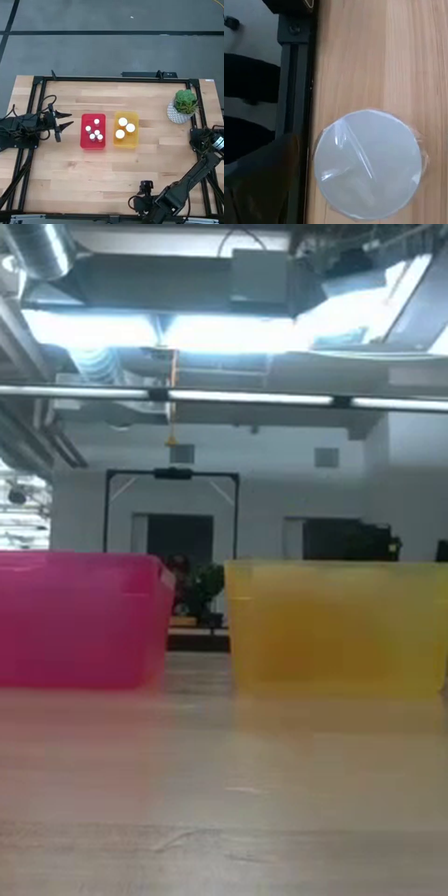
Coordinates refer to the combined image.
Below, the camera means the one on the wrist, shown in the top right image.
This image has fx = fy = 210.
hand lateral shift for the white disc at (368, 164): Left: 0.2 inches.
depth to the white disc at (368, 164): 3.2 inches.
